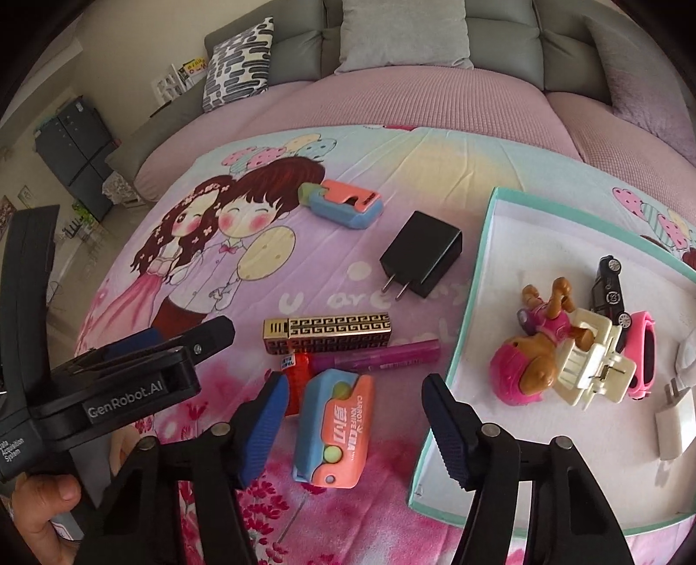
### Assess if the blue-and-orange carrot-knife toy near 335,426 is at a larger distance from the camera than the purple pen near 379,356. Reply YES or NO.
NO

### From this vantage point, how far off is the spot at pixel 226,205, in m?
0.304

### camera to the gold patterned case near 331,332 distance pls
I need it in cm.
16.0

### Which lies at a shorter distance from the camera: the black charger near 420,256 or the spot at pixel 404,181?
black charger near 420,256

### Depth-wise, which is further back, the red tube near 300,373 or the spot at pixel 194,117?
spot at pixel 194,117

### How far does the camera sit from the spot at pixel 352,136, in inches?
12.7

